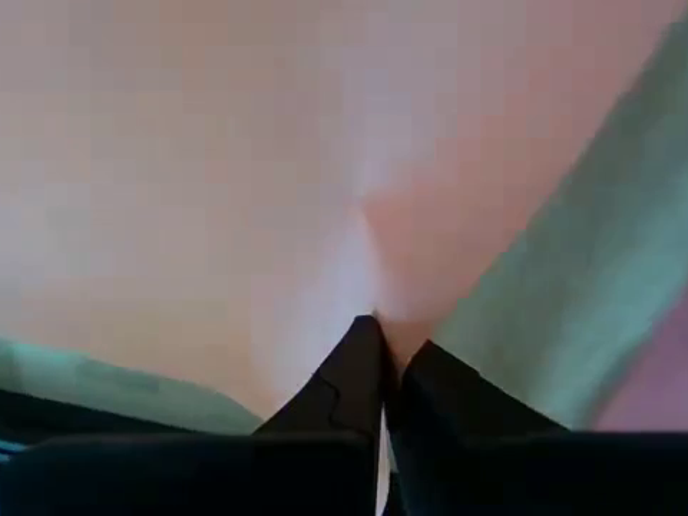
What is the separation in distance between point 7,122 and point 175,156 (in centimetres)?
4.1

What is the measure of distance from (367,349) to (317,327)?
0.058m

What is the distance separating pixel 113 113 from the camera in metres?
0.107

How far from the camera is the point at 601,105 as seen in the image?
3.68 inches

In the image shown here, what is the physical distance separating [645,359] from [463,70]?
0.098m

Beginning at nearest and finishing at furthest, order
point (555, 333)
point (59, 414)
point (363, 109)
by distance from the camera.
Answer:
point (363, 109) → point (555, 333) → point (59, 414)

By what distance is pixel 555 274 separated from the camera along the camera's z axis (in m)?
0.118

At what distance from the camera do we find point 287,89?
0.327 ft

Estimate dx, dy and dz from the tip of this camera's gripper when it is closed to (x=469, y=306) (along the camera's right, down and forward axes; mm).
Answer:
(25, -6, 19)

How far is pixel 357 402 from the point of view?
65mm

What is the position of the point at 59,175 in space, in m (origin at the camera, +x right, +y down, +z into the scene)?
(-0.073, -0.021, 0.118)

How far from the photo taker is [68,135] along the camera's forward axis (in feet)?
0.363

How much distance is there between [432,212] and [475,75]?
33 mm

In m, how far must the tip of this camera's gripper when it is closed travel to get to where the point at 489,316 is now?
0.037

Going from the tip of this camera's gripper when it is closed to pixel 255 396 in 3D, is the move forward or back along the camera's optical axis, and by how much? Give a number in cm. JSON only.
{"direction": "forward", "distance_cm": 5.5}

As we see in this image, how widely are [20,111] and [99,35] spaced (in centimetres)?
3.1

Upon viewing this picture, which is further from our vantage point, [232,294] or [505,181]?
[232,294]

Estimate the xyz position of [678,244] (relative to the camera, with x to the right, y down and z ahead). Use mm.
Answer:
(79, -3, 108)

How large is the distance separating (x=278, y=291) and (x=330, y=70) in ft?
0.209

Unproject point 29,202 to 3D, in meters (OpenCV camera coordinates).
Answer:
(-0.085, -0.015, 0.124)

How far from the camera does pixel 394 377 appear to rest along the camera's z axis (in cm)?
8.6

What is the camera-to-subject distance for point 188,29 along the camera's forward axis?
0.306 ft

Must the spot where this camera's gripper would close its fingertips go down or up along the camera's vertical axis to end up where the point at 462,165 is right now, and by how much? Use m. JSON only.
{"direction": "up", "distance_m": 0.040}

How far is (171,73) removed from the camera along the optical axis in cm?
10.0

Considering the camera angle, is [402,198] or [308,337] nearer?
[402,198]

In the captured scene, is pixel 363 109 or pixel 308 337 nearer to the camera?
pixel 363 109

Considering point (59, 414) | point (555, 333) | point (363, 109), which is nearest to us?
point (363, 109)
